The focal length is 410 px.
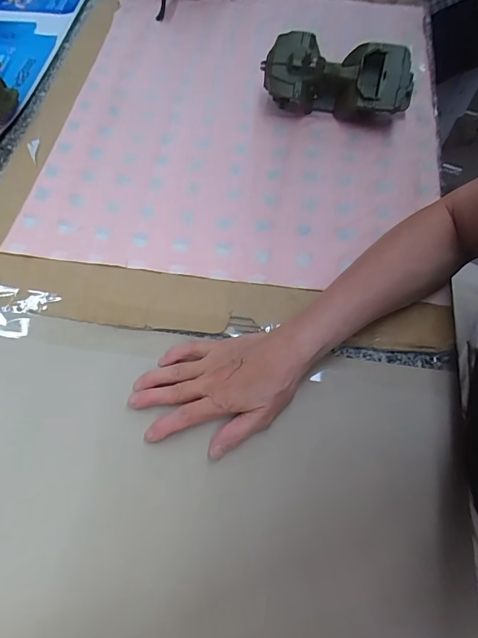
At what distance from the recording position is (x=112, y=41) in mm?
614

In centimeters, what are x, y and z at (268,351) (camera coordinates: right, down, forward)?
(2.7, 2.9, 37.0)

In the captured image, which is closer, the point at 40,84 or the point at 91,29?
the point at 40,84

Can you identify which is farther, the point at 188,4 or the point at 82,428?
the point at 188,4

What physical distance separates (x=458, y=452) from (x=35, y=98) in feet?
2.219

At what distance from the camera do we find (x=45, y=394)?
39.9 cm

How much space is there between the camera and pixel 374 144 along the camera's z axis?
1.745 feet

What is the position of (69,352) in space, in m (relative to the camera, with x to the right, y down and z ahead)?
(-0.170, 0.033, 0.412)

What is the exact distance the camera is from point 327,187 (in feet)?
1.618

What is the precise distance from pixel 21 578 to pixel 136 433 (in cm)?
14.3

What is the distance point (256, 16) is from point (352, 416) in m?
0.587

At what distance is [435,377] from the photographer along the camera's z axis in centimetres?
40.1

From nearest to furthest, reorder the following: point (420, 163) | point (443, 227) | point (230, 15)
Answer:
point (443, 227)
point (420, 163)
point (230, 15)

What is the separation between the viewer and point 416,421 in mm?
398

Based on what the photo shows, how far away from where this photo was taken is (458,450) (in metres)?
0.381

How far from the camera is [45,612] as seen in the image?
12.82 inches

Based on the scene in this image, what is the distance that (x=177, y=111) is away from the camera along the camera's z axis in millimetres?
565

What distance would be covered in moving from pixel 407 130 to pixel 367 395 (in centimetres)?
36.8

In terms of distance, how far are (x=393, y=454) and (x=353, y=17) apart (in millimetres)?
661

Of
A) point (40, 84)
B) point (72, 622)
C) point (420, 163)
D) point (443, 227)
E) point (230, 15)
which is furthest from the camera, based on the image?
point (230, 15)

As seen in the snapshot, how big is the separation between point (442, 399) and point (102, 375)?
1.090 feet

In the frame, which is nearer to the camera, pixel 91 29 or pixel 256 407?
pixel 256 407

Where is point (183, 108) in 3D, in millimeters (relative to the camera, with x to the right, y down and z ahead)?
(-78, -292, 571)
